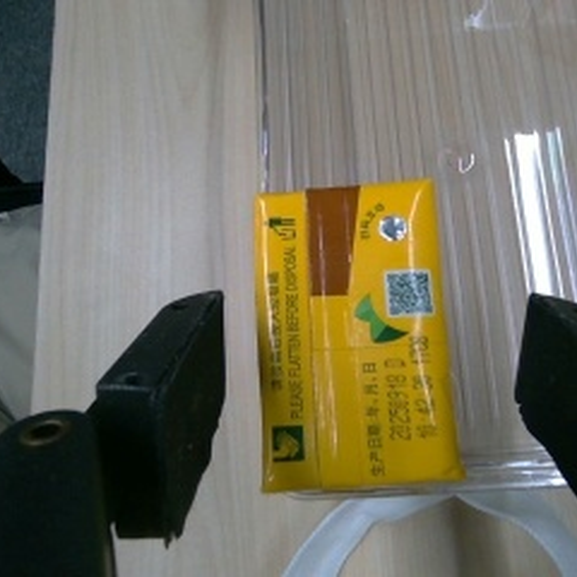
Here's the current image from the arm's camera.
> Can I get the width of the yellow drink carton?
3.8 cm
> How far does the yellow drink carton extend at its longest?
6.2 cm
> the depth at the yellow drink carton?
10.6 cm
